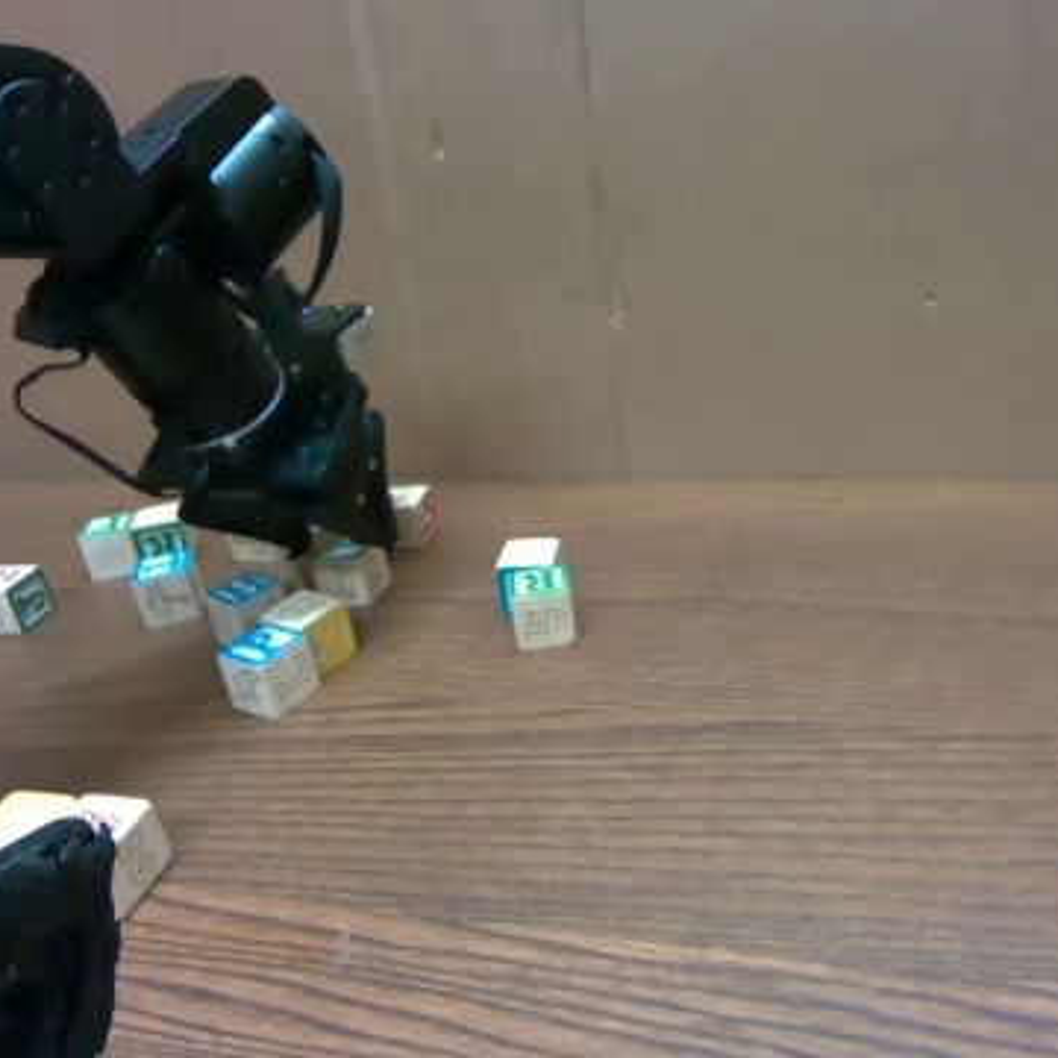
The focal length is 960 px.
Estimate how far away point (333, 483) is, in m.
0.434
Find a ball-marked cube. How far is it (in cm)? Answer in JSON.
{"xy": [268, 665], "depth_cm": 43.0}
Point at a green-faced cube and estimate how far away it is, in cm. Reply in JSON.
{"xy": [7, 598], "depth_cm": 52.7}
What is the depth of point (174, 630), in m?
0.528
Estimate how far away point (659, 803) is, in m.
0.368
